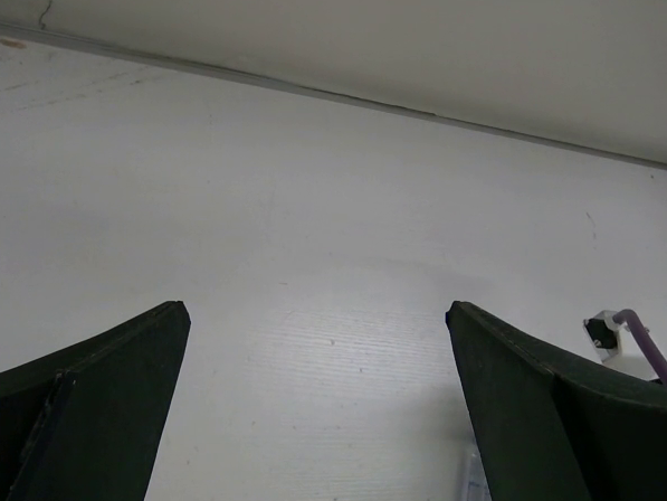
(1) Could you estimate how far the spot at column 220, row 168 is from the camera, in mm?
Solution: From the lens, the spot at column 220, row 168 is about 514 millimeters away.
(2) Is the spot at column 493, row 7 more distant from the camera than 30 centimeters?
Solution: Yep
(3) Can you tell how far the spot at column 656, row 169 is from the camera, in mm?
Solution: Measured from the camera, the spot at column 656, row 169 is 717 millimeters away.
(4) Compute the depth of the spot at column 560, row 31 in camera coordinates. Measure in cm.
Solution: Seen from the camera, the spot at column 560, row 31 lies at a depth of 53 centimeters.
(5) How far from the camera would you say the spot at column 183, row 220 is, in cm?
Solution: From the lens, the spot at column 183, row 220 is about 47 centimeters away.
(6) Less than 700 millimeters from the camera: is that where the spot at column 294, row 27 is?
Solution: Yep
